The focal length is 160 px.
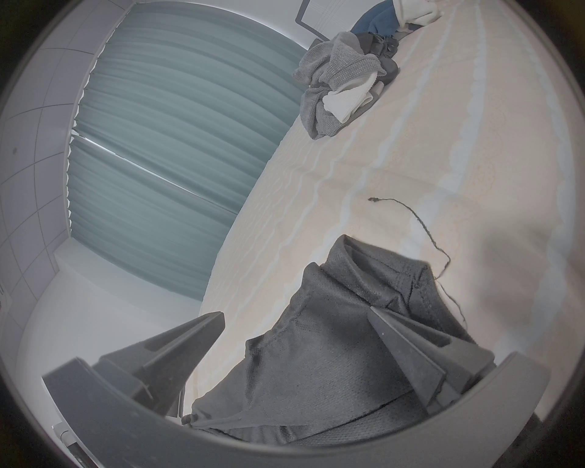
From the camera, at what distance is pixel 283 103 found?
1.14 metres

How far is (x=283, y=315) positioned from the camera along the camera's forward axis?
0.14 m

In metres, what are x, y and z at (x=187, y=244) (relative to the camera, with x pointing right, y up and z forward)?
(-1.218, -0.118, 1.635)

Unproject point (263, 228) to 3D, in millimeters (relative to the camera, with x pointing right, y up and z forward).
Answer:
(-70, 14, 376)

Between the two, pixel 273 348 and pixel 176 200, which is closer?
pixel 273 348

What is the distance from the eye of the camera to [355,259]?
10.5 cm

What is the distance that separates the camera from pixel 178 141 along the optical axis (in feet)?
3.62

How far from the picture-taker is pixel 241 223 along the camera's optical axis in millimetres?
756

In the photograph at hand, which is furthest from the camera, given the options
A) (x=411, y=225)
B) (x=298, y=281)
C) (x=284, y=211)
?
(x=284, y=211)

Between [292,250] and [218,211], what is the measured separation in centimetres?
153.9

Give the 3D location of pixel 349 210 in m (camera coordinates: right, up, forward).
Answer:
(0.055, 0.023, 0.144)

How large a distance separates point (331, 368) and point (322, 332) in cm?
2.6

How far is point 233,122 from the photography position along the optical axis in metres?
1.14

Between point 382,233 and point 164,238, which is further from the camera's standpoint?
point 164,238

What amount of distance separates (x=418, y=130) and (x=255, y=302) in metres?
0.30

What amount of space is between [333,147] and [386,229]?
188 mm

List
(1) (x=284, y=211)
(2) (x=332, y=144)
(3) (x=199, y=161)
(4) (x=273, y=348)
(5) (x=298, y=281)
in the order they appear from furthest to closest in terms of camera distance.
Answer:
(3) (x=199, y=161) → (1) (x=284, y=211) → (2) (x=332, y=144) → (5) (x=298, y=281) → (4) (x=273, y=348)

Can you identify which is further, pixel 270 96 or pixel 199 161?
pixel 199 161

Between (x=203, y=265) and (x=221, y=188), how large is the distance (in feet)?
3.37

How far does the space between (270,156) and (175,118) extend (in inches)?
37.71

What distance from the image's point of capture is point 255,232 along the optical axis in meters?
0.42

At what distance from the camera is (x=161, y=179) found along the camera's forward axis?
1223 millimetres

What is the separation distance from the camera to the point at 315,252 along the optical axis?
163 mm
